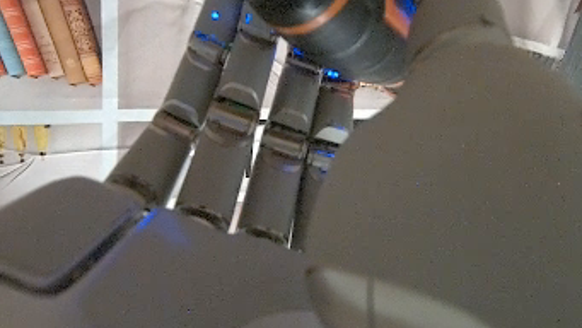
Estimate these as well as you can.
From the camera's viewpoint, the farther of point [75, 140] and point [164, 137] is point [75, 140].
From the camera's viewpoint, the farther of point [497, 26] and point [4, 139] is point [4, 139].
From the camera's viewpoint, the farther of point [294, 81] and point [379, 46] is point [294, 81].
